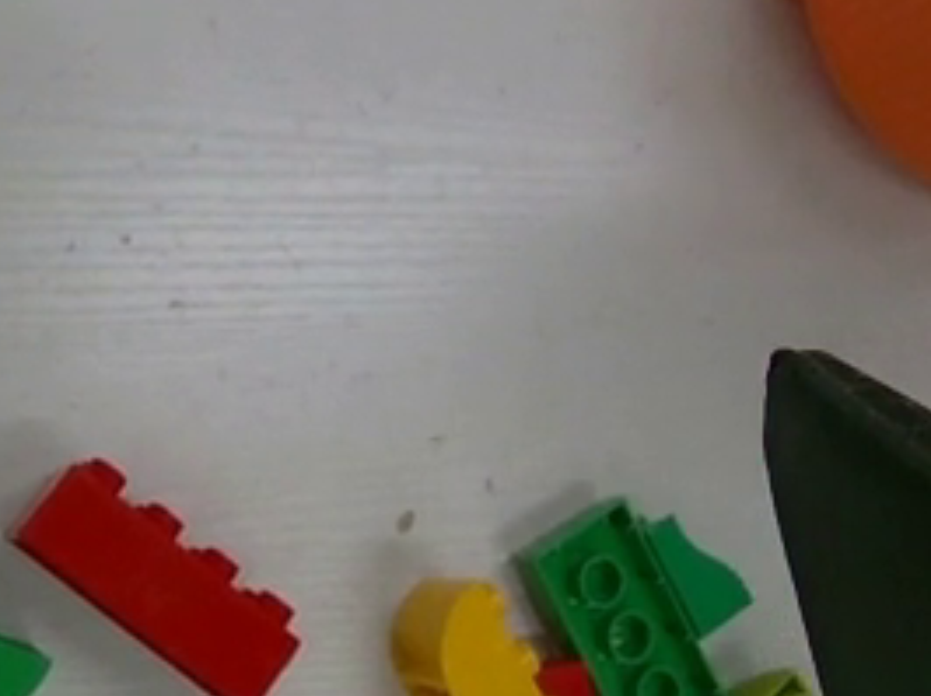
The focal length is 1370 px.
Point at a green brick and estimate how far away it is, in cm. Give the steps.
Pixel: (596, 582)
Opposite edges: (588, 663), (682, 610)
Size in the image = sqrt((682 - 588)**2 + (663 - 610)**2) = 108 px
Actual size ~ 2.8 cm
Depth = focal length * actual size / size in the image = 1370 * 2.8 / 108 = 35.5 cm
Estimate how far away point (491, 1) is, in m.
0.384
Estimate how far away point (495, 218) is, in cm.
37.0
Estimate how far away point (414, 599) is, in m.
0.332
